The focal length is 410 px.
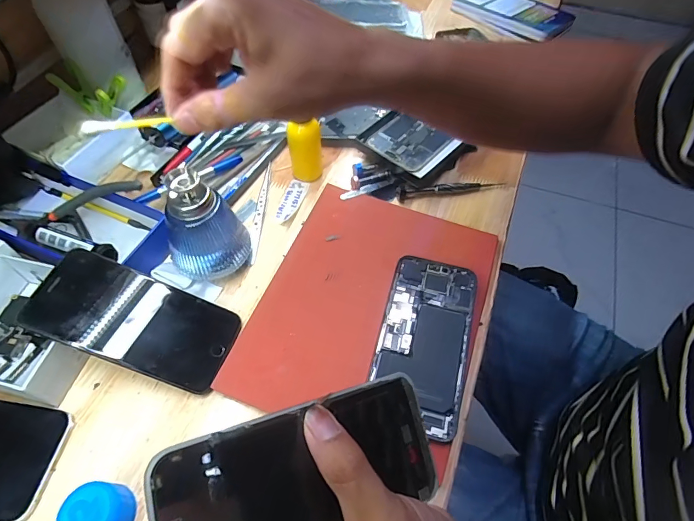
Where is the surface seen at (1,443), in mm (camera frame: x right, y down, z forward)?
(-251, 133, 301)

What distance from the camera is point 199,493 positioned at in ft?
0.568

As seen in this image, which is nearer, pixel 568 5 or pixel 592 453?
pixel 592 453

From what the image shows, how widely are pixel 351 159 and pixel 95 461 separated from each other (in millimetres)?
397

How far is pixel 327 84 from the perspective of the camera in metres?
0.232

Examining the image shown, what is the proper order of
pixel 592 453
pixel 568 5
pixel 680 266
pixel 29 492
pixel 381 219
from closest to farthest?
pixel 29 492 → pixel 592 453 → pixel 381 219 → pixel 680 266 → pixel 568 5

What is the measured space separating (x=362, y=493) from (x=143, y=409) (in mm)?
230

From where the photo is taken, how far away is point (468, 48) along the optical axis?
26.0cm

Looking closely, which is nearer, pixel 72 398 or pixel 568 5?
pixel 72 398

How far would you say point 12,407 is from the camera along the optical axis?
32.0 cm

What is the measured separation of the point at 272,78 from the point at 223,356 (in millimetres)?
235

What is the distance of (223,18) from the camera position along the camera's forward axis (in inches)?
8.25

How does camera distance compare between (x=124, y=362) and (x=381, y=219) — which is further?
(x=381, y=219)

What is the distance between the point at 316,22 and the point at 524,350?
44.4cm

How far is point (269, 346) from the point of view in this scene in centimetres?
36.2

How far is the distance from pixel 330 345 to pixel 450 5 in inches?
24.74

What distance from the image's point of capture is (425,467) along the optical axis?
247 millimetres

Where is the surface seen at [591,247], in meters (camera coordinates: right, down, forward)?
(0.742, -0.041, 1.251)

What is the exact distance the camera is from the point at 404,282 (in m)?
0.389

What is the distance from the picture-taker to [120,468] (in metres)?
0.311

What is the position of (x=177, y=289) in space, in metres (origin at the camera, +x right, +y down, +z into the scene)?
(-0.149, 0.026, 0.364)

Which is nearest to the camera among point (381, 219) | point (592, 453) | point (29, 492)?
point (29, 492)

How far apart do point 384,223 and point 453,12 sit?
45.7cm
